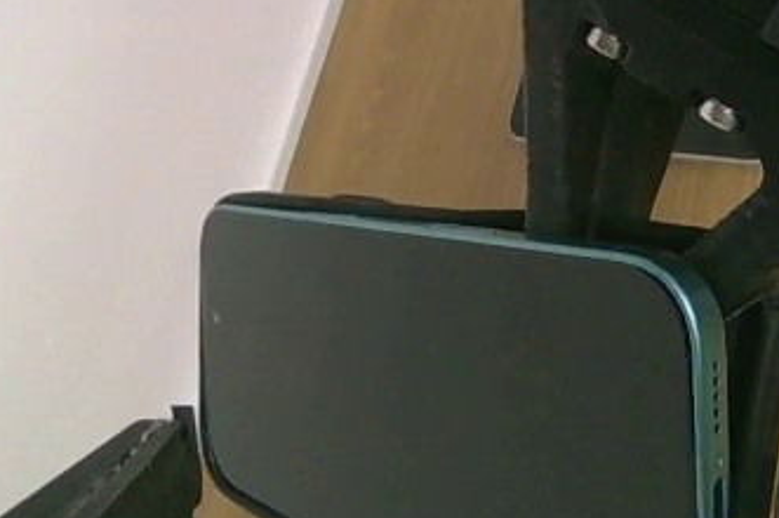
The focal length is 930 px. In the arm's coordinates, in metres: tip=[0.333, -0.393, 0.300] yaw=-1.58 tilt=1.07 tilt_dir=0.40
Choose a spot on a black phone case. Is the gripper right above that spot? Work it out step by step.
Black phone case: pixel (763, 333)
Going straight down, the gripper lands at: (696, 514)
Gap right in the picture ≈ 0.013 m
Gap up in the picture ≈ 0.025 m
Picture right, in the arm's axes = (cos(yaw), sin(yaw)) = (cos(-1.58), sin(-1.58)) = (-0.009, -1.000)
Picture up, in the arm's axes = (-sin(yaw), cos(yaw)) = (1.000, -0.009)
Move = gap right × picture right + gap up × picture up = 0.013 × (-0.009, -1.000) + 0.025 × (1.000, -0.009) = (0.025, -0.013) m
Goal = tip + move = (0.333, -0.393) + (0.025, -0.013) = (0.358, -0.406) m
Length of the move = √(0.025² + (-0.013)²) = 0.028 m
Lined up (within 0.02 m)? 0.028 ≥ 0.02, so no
